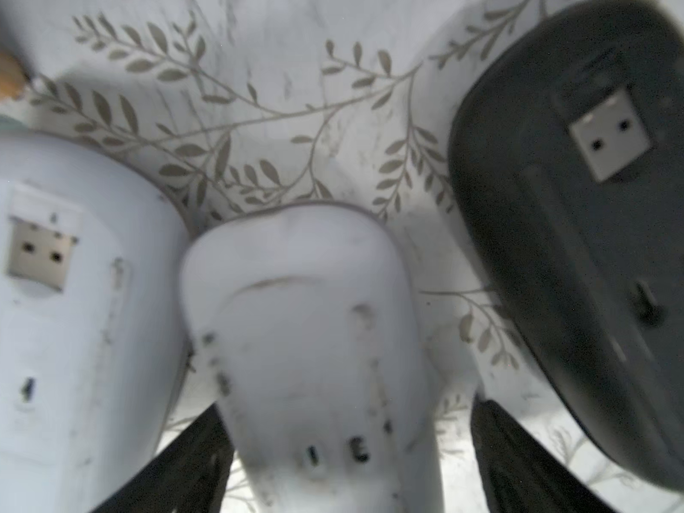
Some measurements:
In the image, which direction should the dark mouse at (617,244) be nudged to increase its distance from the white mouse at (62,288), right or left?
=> right
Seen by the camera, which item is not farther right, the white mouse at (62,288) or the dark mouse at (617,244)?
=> the white mouse
